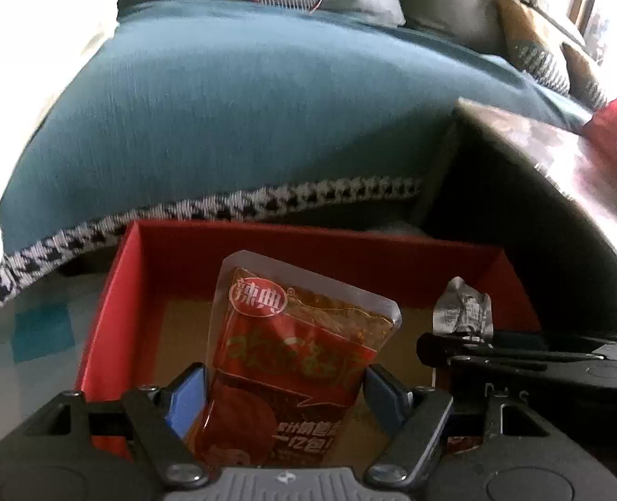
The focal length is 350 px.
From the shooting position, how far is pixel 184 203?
21.8cm

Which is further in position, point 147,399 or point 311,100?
point 311,100

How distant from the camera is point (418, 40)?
1.703ft

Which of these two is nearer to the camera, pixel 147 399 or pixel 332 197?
pixel 147 399

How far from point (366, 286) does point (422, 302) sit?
5.9cm

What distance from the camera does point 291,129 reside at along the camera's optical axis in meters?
0.23

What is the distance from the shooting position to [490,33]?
889 millimetres

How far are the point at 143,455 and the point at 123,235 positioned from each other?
0.19 metres

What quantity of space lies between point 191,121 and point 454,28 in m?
1.05

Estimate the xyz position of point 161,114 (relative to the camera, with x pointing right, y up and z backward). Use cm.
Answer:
(-8.9, 8.7, -19.1)

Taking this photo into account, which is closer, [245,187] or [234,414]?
[234,414]

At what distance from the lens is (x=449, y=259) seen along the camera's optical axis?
25.5 cm

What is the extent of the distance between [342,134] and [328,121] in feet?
0.05

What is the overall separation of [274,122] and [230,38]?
123 mm

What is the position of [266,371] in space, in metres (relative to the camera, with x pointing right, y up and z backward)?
(-0.017, -0.048, -0.131)

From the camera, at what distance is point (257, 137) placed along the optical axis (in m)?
0.22

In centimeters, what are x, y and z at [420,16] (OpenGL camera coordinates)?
(34.1, 71.0, -82.5)

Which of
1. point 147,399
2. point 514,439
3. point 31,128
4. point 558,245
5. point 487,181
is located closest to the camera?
point 514,439

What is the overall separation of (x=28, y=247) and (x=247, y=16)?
46.4cm

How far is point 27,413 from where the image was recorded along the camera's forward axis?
157 millimetres

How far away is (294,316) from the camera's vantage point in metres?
0.14

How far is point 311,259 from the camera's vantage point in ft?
0.79

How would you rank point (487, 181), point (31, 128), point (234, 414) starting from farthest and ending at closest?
point (487, 181) → point (31, 128) → point (234, 414)
